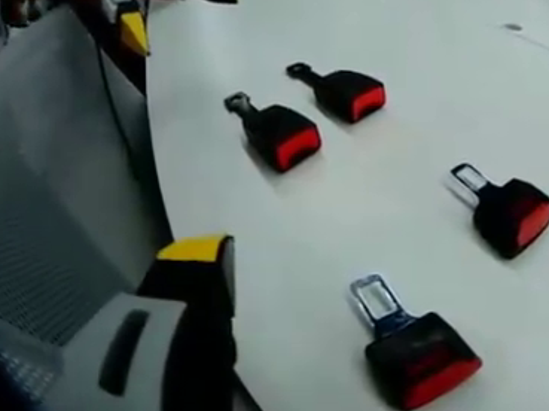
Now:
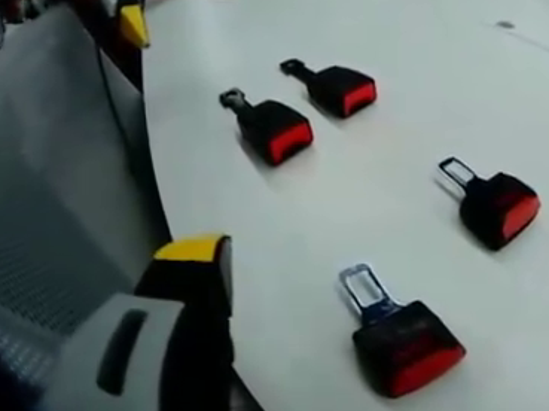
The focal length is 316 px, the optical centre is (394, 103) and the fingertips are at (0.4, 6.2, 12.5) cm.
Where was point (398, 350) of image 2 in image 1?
[412, 363]
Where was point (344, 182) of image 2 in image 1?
[353, 188]
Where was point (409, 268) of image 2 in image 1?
[422, 276]
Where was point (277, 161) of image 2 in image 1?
[284, 168]
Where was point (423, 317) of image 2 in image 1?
[438, 329]
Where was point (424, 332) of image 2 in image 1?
[440, 345]
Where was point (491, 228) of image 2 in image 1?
[506, 236]
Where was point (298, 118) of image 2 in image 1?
[305, 123]
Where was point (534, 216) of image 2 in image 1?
out of view
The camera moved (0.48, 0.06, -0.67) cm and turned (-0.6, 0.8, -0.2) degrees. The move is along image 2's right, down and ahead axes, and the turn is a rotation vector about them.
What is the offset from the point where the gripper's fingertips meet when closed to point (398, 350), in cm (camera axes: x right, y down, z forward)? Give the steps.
Same point in image 1: (412, 363)
Lens distortion: too large to triangulate
Depth by eye ≈ 12.3 cm
Right of the camera ≈ 0.2 cm
Down from the camera ≈ 12.4 cm
From the fingertips = (right, down, depth) − fingertips = (0.2, 12.4, 12.3) − (0.4, 6.2, 12.5) = (-0.2, 6.2, -0.2) cm
Between the fingers? no
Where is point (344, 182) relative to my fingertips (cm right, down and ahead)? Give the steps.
Same point in image 1: (353, 188)
Lens distortion: small
With the camera's turn undone = (353, 188) rotated by (0.6, -0.8, 0.2) degrees = (348, 184)
Parallax in x = 348 − 344 = 4 px, too small to triangulate
Depth by eye ≈ 25.3 cm
Right of the camera ≈ -4.1 cm
Down from the camera ≈ 6.5 cm
From the fingertips = (right, down, depth) − fingertips = (-4.1, 6.5, 25.3) − (0.4, 6.2, 12.5) = (-4.5, 0.3, 12.8) cm
Between the fingers? no
